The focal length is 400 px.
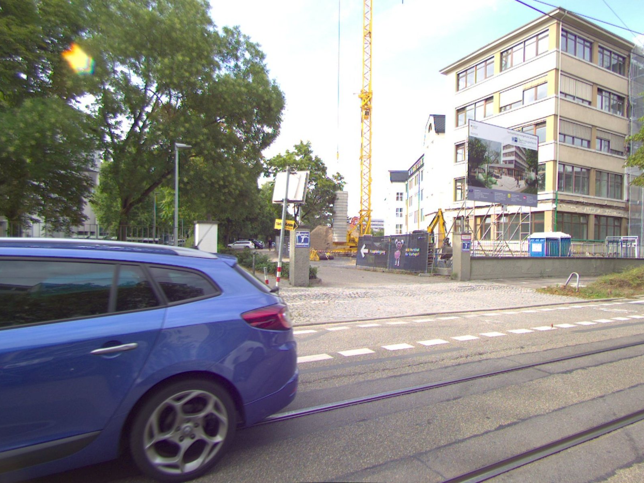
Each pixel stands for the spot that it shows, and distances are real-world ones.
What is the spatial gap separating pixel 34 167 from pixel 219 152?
690 centimetres

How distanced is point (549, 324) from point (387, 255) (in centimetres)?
1401

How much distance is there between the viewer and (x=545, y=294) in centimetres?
1274

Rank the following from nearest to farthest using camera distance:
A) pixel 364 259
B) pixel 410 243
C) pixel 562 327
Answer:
1. pixel 562 327
2. pixel 410 243
3. pixel 364 259

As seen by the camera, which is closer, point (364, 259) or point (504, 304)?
point (504, 304)

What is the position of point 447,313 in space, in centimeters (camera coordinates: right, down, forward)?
(280, 154, 868)

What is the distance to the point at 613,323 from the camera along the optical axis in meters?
7.58

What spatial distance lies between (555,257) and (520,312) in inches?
510

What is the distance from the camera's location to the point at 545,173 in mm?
34054

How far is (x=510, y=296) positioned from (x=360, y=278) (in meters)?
5.35

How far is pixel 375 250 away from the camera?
22969mm

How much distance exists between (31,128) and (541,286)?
1904 centimetres

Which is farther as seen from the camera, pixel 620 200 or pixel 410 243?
pixel 620 200

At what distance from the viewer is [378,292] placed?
12.0m

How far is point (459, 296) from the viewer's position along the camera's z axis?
11838 millimetres

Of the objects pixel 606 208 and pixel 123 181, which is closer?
pixel 123 181

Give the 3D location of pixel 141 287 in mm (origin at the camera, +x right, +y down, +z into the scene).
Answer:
(-1171, 290, 2632)

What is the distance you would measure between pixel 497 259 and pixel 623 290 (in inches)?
190

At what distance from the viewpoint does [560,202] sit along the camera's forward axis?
34.3m

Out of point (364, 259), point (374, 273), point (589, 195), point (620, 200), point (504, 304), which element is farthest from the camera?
point (620, 200)

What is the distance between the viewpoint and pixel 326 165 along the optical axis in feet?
143

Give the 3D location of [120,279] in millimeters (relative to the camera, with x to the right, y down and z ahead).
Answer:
(-1292, 238, 2608)

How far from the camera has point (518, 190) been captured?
1914 centimetres
